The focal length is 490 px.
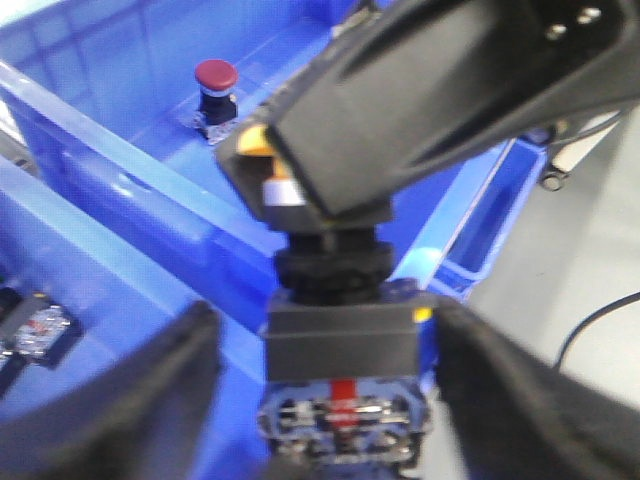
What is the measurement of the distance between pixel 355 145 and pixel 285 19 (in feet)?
1.763

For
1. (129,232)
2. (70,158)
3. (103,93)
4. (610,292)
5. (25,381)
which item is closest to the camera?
(70,158)

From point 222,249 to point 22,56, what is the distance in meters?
0.199

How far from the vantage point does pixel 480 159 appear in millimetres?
296

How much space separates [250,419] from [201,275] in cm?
9.0

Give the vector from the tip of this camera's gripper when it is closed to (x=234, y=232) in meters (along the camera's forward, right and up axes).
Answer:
(0.131, -0.043, 0.026)

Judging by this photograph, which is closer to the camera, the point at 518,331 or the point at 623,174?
the point at 518,331

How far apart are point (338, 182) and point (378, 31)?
0.109 feet

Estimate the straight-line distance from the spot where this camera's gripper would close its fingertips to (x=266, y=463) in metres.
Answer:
0.030

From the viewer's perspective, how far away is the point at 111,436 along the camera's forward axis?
6.0 centimetres

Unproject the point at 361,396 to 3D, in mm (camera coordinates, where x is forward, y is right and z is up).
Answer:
(108, 9, -39)

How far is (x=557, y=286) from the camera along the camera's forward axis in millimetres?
1292

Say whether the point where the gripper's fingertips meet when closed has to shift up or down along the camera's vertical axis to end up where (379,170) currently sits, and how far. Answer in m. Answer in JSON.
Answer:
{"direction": "up", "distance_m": 0.044}

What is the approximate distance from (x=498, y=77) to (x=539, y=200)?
150.0cm

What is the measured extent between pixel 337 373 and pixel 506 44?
0.252ft

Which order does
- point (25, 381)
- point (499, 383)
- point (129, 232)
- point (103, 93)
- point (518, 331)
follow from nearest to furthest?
point (499, 383) → point (129, 232) → point (25, 381) → point (103, 93) → point (518, 331)

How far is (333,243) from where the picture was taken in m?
0.117

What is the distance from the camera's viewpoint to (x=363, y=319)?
108mm

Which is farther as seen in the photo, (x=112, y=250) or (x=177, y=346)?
(x=112, y=250)

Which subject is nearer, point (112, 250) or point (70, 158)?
point (112, 250)

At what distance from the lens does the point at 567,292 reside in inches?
50.49

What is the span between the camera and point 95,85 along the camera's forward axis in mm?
399

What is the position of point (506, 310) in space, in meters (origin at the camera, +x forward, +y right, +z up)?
(1.241, 0.464, -0.228)

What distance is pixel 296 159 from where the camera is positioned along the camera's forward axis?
4.41 inches

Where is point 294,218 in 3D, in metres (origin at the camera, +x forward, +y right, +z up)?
(0.122, -0.007, 0.000)

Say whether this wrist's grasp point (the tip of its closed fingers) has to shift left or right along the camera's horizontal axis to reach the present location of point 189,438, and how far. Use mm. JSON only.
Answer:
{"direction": "left", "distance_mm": 22}

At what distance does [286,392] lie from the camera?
106mm
